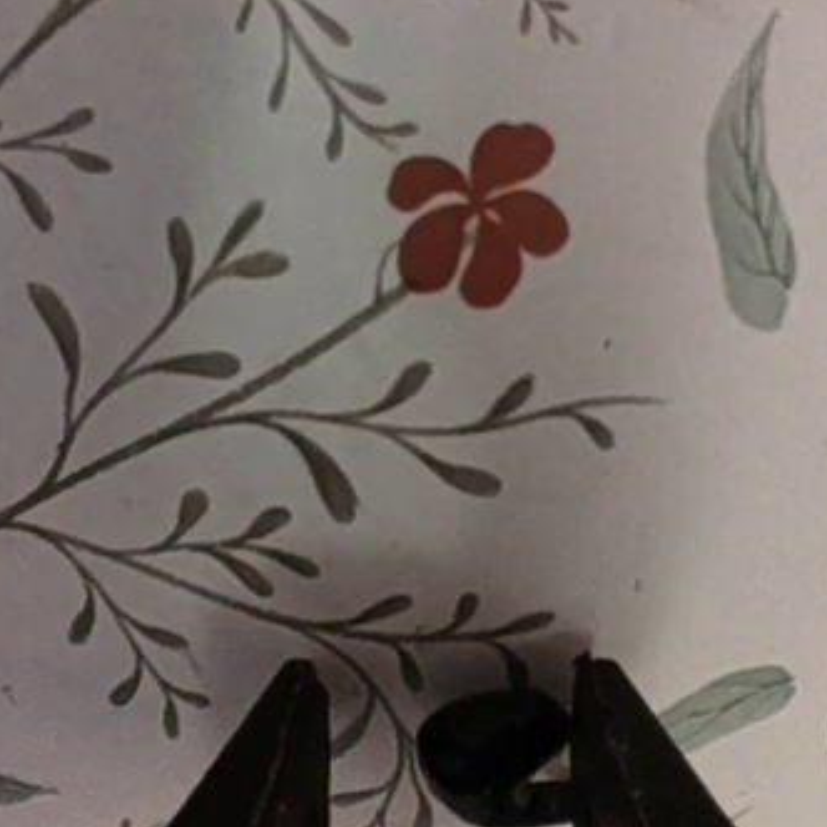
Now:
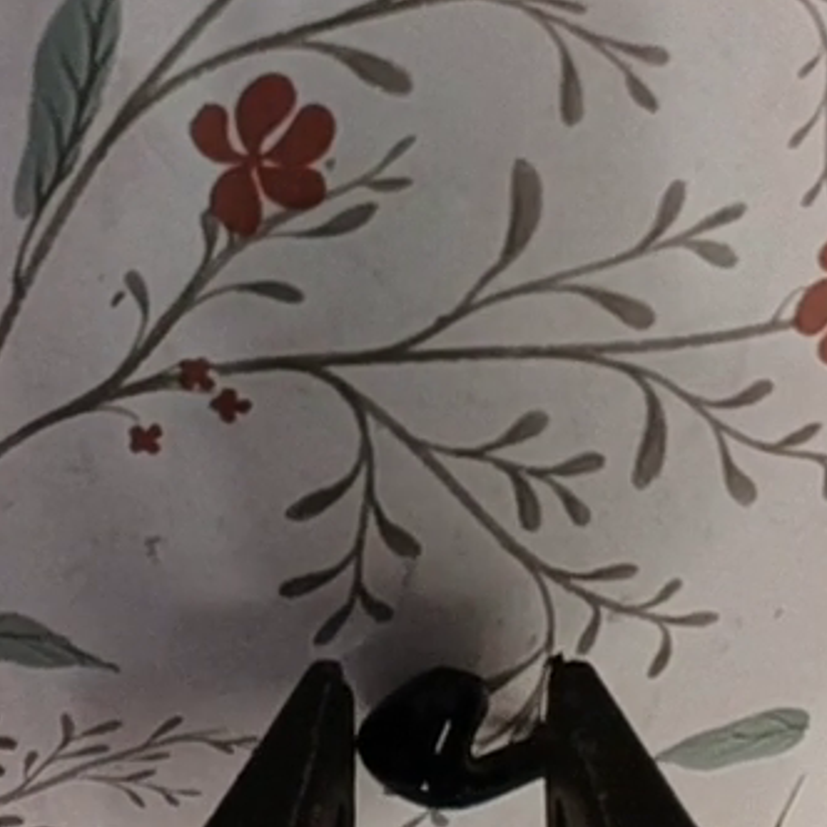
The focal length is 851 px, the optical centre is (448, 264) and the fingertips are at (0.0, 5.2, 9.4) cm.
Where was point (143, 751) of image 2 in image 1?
out of view
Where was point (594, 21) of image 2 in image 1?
[12, 127]
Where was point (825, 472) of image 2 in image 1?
[581, 421]
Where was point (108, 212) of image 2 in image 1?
out of view
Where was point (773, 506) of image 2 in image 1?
[532, 484]
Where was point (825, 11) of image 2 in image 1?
out of view
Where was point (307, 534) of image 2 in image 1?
[95, 652]
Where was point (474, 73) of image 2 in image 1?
out of view
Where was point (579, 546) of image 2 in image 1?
[329, 595]
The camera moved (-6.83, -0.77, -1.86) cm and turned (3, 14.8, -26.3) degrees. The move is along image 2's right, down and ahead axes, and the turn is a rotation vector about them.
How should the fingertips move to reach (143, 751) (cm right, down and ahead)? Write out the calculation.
Match in image 1: out of view, so can't triangulate
Estimated depth ≈ 9.8 cm
Right of the camera ≈ -4.2 cm
Down from the camera ≈ 6.6 cm
From the fingertips = (right, down, depth) − fingertips = (-4.2, 6.6, 9.8) − (0.0, 5.2, 9.4) = (-4.2, 1.4, 0.4) cm
Between the fingers? maybe
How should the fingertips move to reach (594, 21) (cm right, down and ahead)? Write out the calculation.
Match in image 1: (12, 127)
Lens distortion: noticeable, but triangulation still works here
Corrected for the turn = (12, 127) rotated by (-3, -14.8, 26.3) degrees = (-175, -111)
Shift in x = -175 − 594 = -769 px
Pixels from centre = -175 − 448 = -623 px
Depth = (focal length × move right − pixels from centre × move ahead) / shift = (851 × (-6.83) − (-623) × (-1.86)) / (-769) = (-5812.33 − 1158.78) / (-769) = -6971.11 / (-769) = 9.1 cm
Right of the camera = (x − centre x) × depth / focal length = (594 − 448) × 9.1 / 851 = 1.6 cm
Down from the camera = (y − centre y) × depth / focal length = (21 − 264) × 9.1 / 851 = -2.6 cm
From the fingertips = (right, down, depth) − fingertips = (1.6, -2.6, 9.1) − (0.0, 5.2, 9.4) = (1.6, -7.8, -0.3) cm
Between the fingers? no
